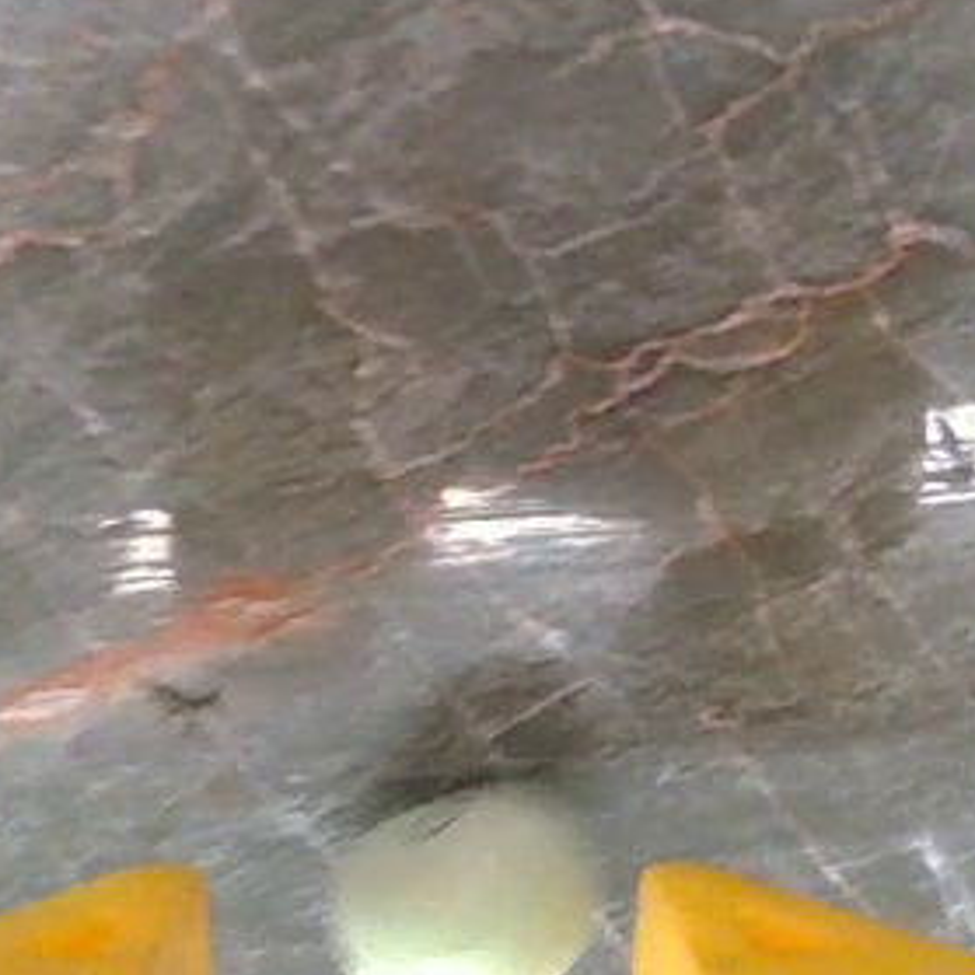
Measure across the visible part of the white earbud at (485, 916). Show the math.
Real size ≈ 1.9 cm
Endpoints: (362, 828), (564, 973)
Apparent size = sqrt((564 - 362)^2 + (973 - 828)^2) = 249 px
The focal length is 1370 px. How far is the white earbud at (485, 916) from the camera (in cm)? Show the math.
Distance = focal length * real size / apparent size = 1370 * 1.9 / 249 = 10.5 cm
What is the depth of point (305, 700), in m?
0.107
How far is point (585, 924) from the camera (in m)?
0.106
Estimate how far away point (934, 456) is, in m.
0.091
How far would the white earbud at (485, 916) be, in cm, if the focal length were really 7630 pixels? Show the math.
Distance = focal length * real size / apparent size = 7630 * 1.9 / 249 = 58.2 cm
